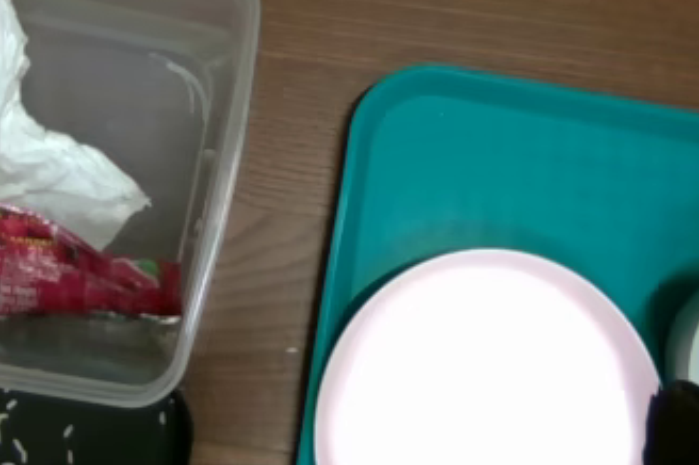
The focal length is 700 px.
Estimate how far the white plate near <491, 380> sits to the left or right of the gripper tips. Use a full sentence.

Centering the tool tip on the white plate near <491, 380> calls for a sideways translation of 9.3 cm to the right.

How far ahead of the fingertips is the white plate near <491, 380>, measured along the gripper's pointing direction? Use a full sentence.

The approach depth from the fingertips to the white plate near <491, 380> is about 21.2 cm.

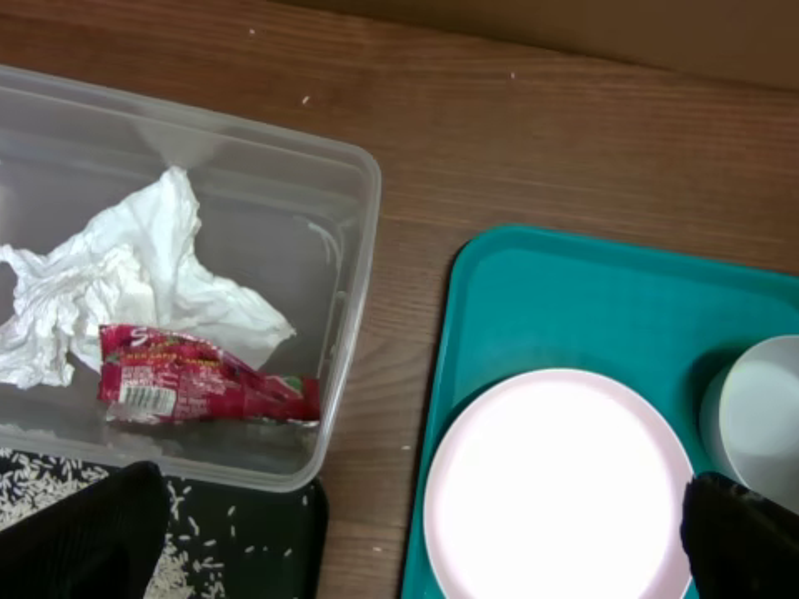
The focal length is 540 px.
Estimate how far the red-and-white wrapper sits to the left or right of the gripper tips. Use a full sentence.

Centering the tool tip on the red-and-white wrapper calls for a sideways translation of 15.5 cm to the left.

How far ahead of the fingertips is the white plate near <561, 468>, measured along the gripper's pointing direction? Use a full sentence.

The approach depth from the fingertips to the white plate is about 21.3 cm.

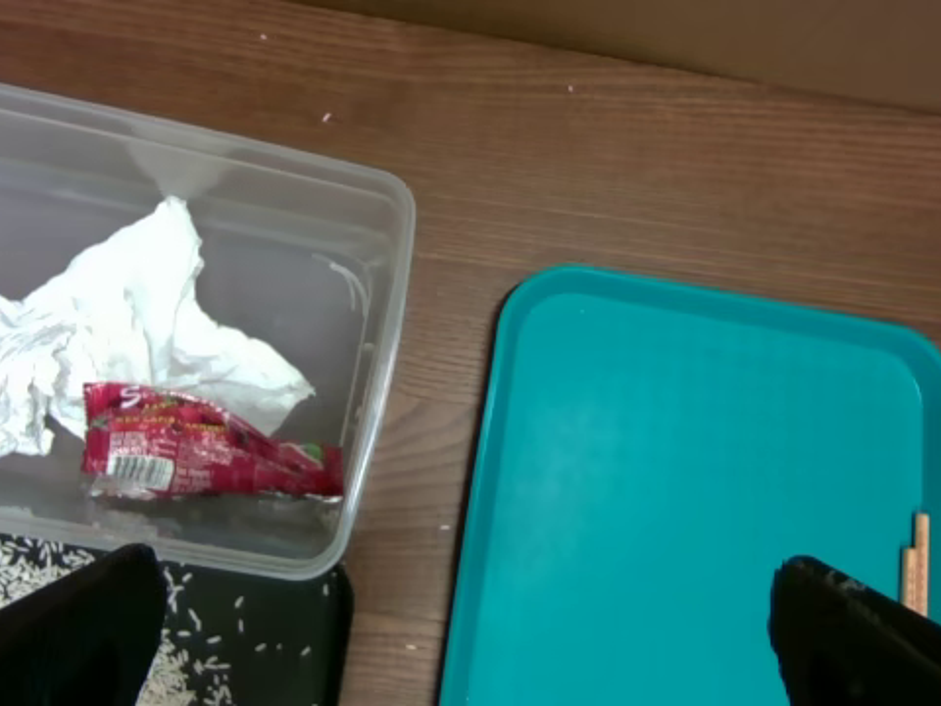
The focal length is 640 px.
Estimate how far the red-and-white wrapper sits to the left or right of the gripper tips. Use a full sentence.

Centering the tool tip on the red-and-white wrapper calls for a sideways translation of 15.5 cm to the left.

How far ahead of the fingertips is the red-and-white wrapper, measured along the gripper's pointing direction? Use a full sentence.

The approach depth from the fingertips to the red-and-white wrapper is about 20.2 cm.

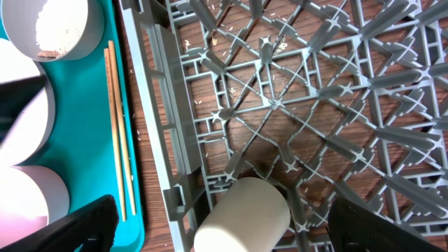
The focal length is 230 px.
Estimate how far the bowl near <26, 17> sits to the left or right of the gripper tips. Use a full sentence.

Centering the tool tip on the bowl near <26, 17> calls for a sideways translation of 25.5 cm to the left.

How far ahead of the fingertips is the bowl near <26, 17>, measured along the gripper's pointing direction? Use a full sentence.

The approach depth from the fingertips to the bowl near <26, 17> is about 25.0 cm.

